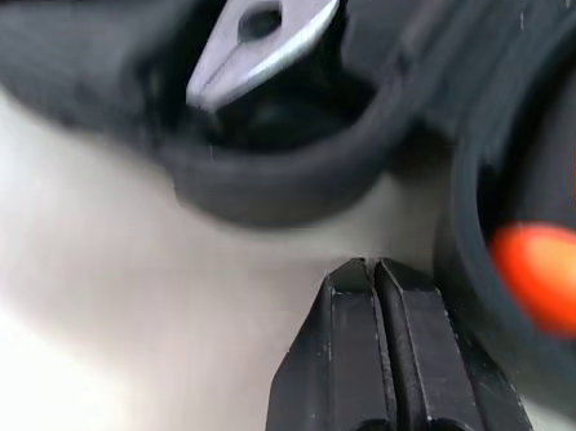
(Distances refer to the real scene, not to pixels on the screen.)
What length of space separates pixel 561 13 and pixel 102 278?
10.0 centimetres

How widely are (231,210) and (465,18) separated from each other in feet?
0.170

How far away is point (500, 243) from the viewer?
75 mm

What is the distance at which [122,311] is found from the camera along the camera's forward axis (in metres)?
0.102

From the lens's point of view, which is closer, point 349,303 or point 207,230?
point 349,303

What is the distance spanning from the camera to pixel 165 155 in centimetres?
8.7

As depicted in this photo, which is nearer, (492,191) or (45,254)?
(492,191)

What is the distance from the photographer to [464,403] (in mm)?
57

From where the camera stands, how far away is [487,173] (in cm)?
7.7

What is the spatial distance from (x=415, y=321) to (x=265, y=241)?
0.043m

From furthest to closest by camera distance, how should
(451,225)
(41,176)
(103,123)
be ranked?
(41,176) > (103,123) > (451,225)

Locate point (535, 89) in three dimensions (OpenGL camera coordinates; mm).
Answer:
(42, 22, -86)

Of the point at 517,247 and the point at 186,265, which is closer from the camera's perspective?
the point at 517,247

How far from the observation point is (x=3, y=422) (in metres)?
0.096

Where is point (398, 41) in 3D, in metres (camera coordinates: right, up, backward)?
(0.019, 0.030, -0.090)

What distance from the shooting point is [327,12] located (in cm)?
9.4

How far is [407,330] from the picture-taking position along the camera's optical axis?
6.8 cm

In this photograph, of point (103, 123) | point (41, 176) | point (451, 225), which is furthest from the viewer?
point (41, 176)

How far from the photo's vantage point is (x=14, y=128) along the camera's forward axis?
0.382 feet

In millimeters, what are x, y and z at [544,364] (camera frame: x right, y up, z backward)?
(34, -20, -64)

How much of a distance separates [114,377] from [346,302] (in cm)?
5.1

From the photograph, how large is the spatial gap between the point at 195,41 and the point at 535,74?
0.061 m

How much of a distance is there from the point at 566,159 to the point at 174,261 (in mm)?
74
